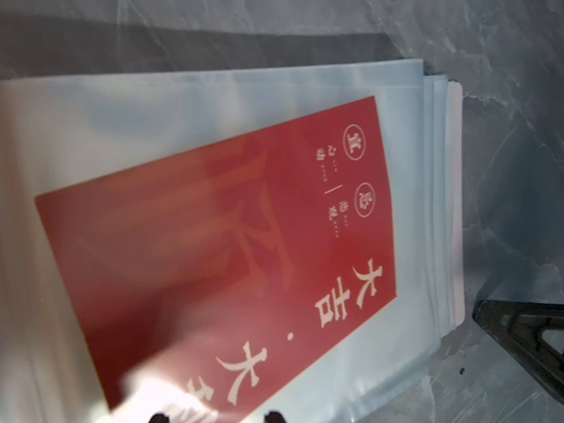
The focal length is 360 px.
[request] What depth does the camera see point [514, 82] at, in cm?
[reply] Approximately 29.1cm.
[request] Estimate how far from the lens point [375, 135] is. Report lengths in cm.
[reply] I'd estimate 17.3cm.
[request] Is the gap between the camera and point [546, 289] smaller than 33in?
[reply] Yes
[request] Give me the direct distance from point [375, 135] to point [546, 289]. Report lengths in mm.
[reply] 270mm or so.
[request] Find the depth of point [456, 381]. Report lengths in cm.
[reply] I'd say 26.6cm.
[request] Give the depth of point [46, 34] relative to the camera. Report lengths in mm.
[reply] Close to 101mm.
